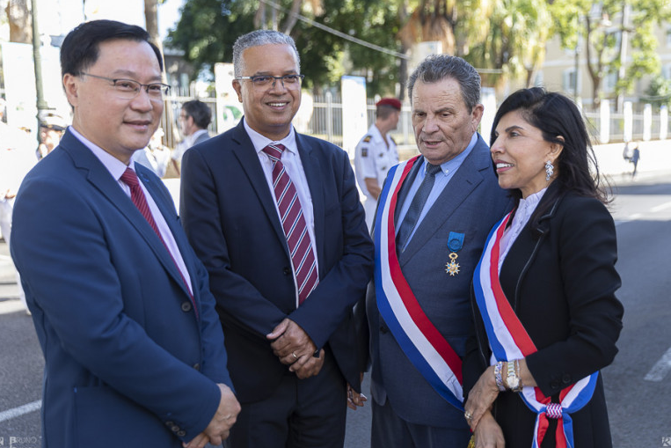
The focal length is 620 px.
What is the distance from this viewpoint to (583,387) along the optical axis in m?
1.91

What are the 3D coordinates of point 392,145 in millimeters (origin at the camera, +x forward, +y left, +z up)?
(7913, -733, 1002)

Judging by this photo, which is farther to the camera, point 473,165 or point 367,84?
point 367,84

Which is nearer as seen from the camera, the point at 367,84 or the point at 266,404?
the point at 266,404

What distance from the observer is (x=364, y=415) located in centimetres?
408

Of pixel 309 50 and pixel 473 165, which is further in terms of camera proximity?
pixel 309 50

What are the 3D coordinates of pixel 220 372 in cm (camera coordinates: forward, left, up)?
(193, 36, -46)

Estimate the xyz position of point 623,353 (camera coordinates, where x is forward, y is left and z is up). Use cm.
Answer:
(506, -238, -107)

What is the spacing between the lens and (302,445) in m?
2.42

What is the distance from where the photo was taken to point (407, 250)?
2.33 meters

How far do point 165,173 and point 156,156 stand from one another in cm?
365

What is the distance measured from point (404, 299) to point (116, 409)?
3.55 ft

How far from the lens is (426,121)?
7.74 feet

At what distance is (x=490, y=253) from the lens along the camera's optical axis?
6.69 feet

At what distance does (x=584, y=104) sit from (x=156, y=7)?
29.7 metres

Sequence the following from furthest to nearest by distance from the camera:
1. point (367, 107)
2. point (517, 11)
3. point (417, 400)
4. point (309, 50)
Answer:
point (309, 50)
point (517, 11)
point (367, 107)
point (417, 400)

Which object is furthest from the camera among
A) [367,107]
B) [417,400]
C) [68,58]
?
[367,107]

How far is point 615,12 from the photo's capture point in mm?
32188

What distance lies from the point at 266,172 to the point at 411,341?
2.79ft

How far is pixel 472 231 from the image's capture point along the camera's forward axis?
2252mm

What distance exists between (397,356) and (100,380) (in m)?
1.13

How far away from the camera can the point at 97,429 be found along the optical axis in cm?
161

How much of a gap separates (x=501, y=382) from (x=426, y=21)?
18.0 metres
